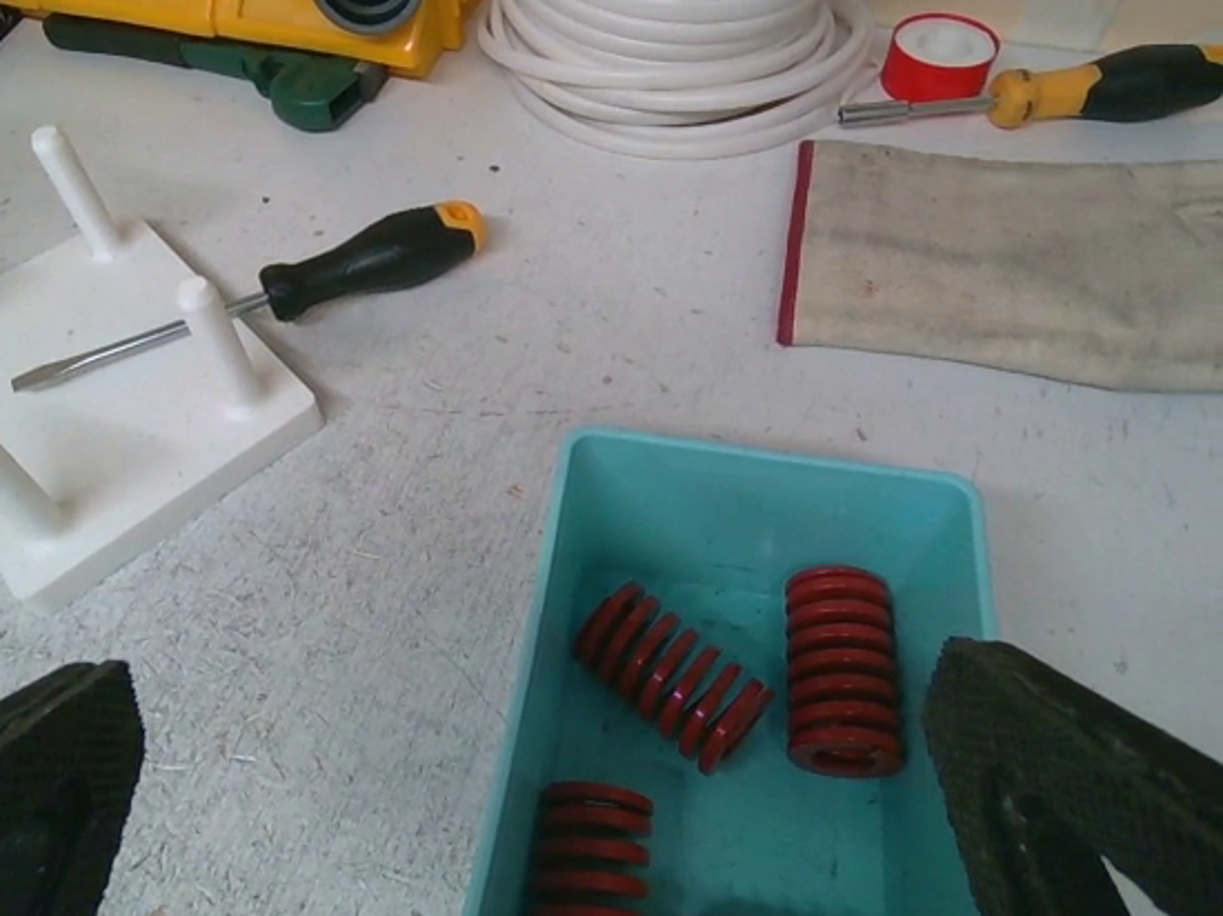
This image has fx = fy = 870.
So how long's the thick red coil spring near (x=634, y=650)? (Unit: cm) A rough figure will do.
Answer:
Roughly 5 centimetres.
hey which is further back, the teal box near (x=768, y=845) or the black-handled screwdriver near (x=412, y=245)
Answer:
The black-handled screwdriver.
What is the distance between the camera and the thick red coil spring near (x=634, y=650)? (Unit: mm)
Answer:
The camera is 243 millimetres from the thick red coil spring near (x=634, y=650).
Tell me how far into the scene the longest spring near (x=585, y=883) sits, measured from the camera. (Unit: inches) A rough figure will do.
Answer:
That's 8 inches.
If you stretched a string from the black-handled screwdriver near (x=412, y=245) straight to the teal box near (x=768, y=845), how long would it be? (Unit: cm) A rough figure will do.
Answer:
Just about 24 centimetres.
